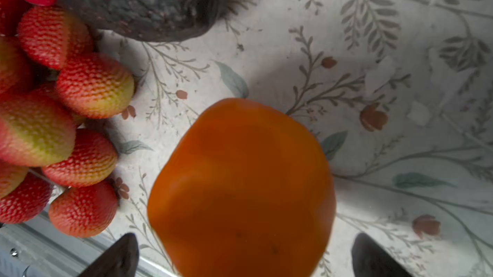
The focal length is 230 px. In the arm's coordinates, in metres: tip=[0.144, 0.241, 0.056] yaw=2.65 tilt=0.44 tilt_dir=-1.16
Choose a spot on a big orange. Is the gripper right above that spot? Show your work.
Big orange: at (242, 204)
Going straight down, the gripper lands at: (244, 247)
Error right in the image ~ 0.004 m
Error up in the image ~ 0.026 m
Image right, in the arm's axes = (cos(yaw), sin(yaw)) = (cos(2.65), sin(2.65)) = (-0.882, 0.472)
Image up, in the arm's axes = (-sin(yaw), cos(yaw)) = (-0.472, -0.882)
Move = error right * image right + error up * image up = 0.004 * (-0.882, 0.472) + 0.026 * (-0.472, -0.882) = (-0.016, -0.021) m
Goal = tip + move = (0.144, 0.241) + (-0.016, -0.021) = (0.128, 0.220) m
Length of the move = sqrt((-0.016)**2 + (-0.021)**2) = 0.026 m
Lined up (within 0.02 m)? 0.026 >= 0.02, so no
